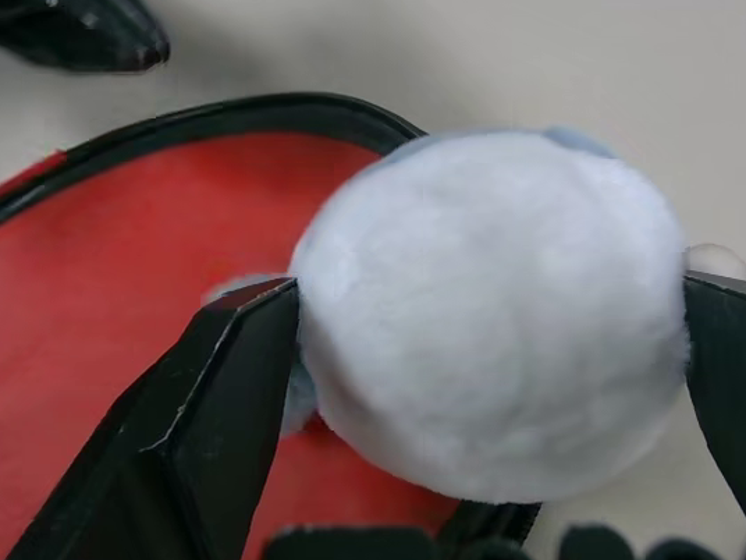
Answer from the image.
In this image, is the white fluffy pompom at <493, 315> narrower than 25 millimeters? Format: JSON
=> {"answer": false}
